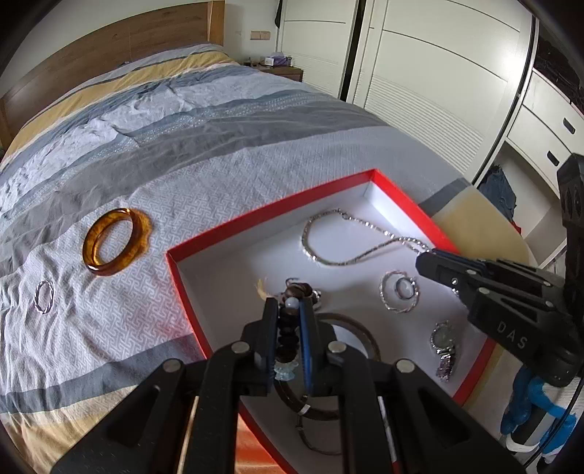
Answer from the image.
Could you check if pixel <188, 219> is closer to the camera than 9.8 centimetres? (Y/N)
N.
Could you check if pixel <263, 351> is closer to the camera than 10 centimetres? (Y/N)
Y.
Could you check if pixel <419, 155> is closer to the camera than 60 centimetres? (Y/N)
Y.
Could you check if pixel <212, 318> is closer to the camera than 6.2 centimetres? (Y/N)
N.
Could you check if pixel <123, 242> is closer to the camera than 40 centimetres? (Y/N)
Y.
